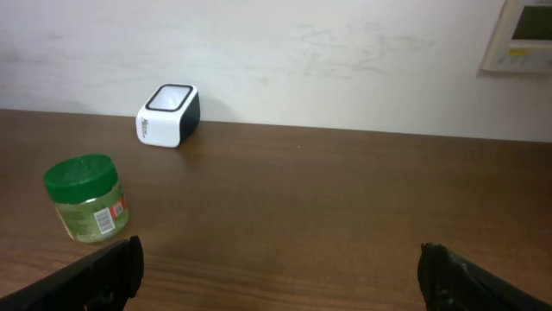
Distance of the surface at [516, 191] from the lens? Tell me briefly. Depth: 43.0 cm.
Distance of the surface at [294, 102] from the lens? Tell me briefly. Depth: 60.8 cm.
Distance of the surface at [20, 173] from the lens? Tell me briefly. Depth: 44.8 cm.
